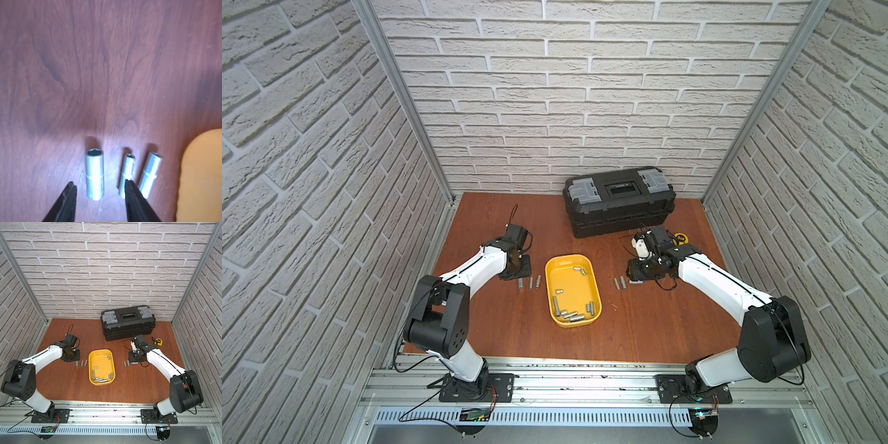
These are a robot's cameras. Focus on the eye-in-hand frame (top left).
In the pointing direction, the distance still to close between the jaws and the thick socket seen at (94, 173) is 2.5 cm.
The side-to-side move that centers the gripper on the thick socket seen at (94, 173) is 0.9 cm left.
